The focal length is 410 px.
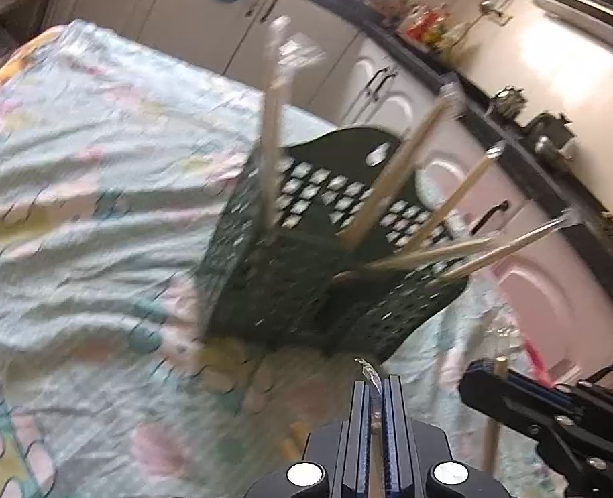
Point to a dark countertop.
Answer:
[565,179]

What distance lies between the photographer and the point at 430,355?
1.285 feet

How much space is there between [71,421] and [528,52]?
1922mm

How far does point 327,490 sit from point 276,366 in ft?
0.742

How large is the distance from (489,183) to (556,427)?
78.2 centimetres

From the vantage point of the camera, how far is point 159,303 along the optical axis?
28.1cm

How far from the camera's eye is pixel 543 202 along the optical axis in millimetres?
671

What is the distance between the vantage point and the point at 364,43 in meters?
1.528

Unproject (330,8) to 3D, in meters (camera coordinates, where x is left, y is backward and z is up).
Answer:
(-0.060, -1.492, 0.992)

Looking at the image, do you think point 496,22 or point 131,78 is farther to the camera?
point 496,22

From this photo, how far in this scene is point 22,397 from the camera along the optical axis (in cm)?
18.0

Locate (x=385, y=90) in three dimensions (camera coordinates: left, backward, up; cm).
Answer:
(-24.7, -129.0, 53.2)

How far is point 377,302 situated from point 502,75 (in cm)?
170.9

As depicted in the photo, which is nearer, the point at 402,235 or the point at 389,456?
the point at 389,456

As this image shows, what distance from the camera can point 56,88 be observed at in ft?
1.313

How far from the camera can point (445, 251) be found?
0.232 meters

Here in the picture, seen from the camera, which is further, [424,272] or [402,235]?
[402,235]

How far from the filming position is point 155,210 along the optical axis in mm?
345
